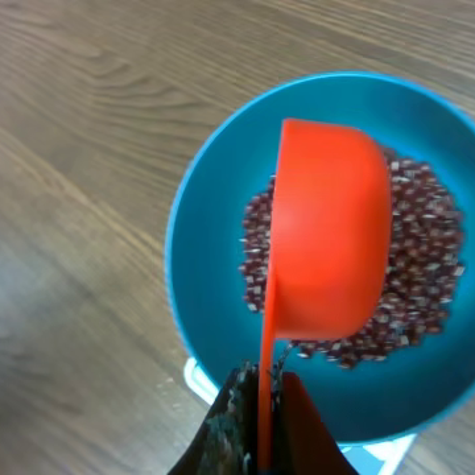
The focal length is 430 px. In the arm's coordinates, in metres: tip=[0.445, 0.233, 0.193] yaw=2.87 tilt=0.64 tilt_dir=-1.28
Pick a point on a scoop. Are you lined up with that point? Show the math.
Scoop: at (329, 226)
Where the gripper would land if lowered straight down: (376, 327)
Gap right in the image ~ 0.013 m (measured parallel to the ground, though from here the point appears left of the landing spot)
Gap up in the image ~ 0.037 m
Image right, in the arm's axes = (cos(yaw), sin(yaw)) = (cos(2.87), sin(2.87)) = (-0.963, 0.268)
Image up, in the arm's axes = (-sin(yaw), cos(yaw)) = (-0.268, -0.963)
Move = gap right * image right + gap up * image up = 0.013 * (-0.963, 0.268) + 0.037 * (-0.268, -0.963) = (-0.022, -0.032) m
Goal = tip + move = (0.445, 0.233) + (-0.022, -0.032) = (0.423, 0.201) m
Distance to move = sqrt((-0.022)**2 + (-0.032)**2) = 0.039 m
Lined up (within 0.02 m)? 0.039 >= 0.02, so no
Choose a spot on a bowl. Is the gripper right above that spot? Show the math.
Bowl: at (379, 401)
Where the gripper would land if lowered straight down: (376, 327)
Gap right in the image ~ 0.004 m
Gap up in the image ~ -0.033 m
Image right, in the arm's axes = (cos(yaw), sin(yaw)) = (cos(2.87), sin(2.87)) = (-0.963, 0.268)
Image up, in the arm's axes = (-sin(yaw), cos(yaw)) = (-0.268, -0.963)
Move = gap right * image right + gap up * image up = 0.004 * (-0.963, 0.268) + (-0.033) * (-0.268, -0.963) = (0.005, 0.033) m
Goal = tip + move = (0.445, 0.233) + (0.005, 0.033) = (0.450, 0.266) m
Distance to move = sqrt(0.005**2 + 0.033**2) = 0.033 m
Lined up (within 0.02 m)? 0.033 >= 0.02, so no
